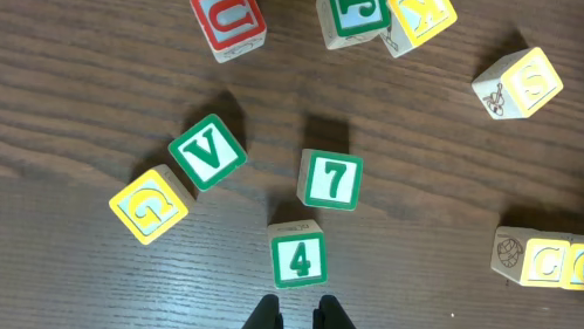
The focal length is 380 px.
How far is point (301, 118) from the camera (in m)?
0.23
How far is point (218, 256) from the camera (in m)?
0.23
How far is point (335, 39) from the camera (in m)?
0.20
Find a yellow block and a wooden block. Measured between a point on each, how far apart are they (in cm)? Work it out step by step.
Yellow block: at (421, 6), depth: about 20.2 cm
Wooden block: at (224, 5), depth: about 18.9 cm
Difference across the image: about 10.3 cm
Depth difference = 20.2 - 18.9 = 1.3 cm
Total distance = sqrt(difference across the image^2 + depth difference^2) = sqrt(10.3^2 + 1.3^2) = 10.4 cm
